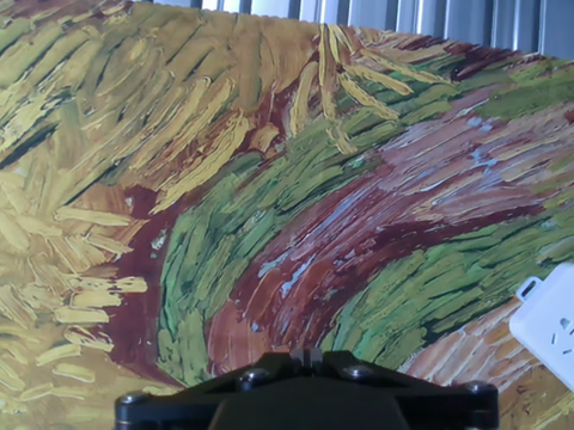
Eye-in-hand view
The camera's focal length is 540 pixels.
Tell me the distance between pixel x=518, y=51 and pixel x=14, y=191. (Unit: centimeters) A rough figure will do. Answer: 42
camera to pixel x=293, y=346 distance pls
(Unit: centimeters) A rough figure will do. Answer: 42
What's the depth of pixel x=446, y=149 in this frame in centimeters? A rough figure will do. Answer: 43
